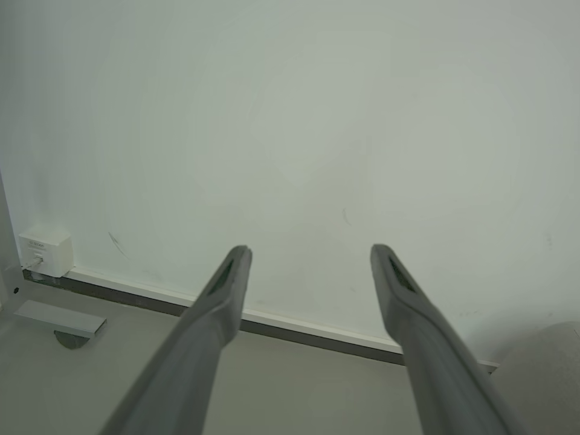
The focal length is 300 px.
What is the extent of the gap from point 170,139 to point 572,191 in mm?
784

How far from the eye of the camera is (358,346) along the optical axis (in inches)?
29.37

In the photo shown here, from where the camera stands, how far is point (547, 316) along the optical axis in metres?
0.660

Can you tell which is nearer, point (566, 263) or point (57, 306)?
point (566, 263)

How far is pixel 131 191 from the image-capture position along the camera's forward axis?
624mm

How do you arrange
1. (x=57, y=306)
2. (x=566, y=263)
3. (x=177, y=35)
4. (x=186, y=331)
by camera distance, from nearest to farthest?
(x=186, y=331) < (x=177, y=35) < (x=566, y=263) < (x=57, y=306)

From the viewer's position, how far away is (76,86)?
549 millimetres

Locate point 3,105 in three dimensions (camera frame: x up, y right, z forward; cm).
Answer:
(21.7, -55.4, 57.5)

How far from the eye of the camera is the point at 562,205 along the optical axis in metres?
0.548

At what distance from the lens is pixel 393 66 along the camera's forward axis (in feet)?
1.598

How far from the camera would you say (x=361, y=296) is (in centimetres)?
68.3

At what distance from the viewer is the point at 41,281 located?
2.389 feet

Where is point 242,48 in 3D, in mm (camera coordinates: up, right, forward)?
(280, -78, 499)

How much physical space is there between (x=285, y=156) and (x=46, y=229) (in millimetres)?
569

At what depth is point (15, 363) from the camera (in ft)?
1.813

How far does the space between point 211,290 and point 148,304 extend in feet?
2.470

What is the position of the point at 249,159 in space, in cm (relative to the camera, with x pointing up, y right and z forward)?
(11.0, -7.7, 57.4)

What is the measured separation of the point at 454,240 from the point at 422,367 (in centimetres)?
62.3

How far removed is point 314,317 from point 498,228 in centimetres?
45.6

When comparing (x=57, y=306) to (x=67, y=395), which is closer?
(x=67, y=395)

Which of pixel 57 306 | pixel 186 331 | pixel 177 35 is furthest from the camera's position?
pixel 57 306

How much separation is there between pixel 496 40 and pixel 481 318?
59.1cm

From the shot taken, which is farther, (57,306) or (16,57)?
(57,306)
